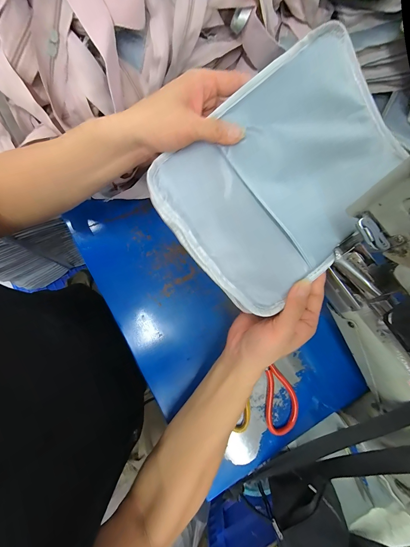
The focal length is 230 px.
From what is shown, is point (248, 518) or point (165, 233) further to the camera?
point (248, 518)

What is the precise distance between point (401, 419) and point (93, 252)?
51.8 centimetres

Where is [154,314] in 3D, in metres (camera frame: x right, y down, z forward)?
(-0.092, 0.075, 0.416)

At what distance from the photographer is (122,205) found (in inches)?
17.72

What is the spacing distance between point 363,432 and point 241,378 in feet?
0.580

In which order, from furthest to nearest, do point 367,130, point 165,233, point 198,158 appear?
point 165,233 > point 367,130 > point 198,158

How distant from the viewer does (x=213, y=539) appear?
73.2 cm

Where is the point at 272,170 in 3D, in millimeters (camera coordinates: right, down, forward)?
(79, -121, 276)

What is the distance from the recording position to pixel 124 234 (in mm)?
439

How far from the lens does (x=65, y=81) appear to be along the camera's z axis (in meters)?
0.297

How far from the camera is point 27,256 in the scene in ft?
2.244

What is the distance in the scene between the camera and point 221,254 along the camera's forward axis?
10.86 inches

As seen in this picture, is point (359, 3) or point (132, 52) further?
point (359, 3)

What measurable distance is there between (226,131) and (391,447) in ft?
1.383

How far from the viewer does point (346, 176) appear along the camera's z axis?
0.913 feet

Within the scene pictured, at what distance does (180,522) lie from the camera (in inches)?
9.85

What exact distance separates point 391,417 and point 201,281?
315 mm

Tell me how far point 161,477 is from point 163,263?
0.306 metres

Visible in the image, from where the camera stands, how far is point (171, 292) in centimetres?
41.7

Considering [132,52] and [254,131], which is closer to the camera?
[254,131]

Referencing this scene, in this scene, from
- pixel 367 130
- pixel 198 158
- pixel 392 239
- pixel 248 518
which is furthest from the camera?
pixel 248 518

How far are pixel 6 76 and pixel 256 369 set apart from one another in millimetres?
453

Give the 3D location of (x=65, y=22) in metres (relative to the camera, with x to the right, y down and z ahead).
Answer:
(-0.157, -0.279, 0.267)
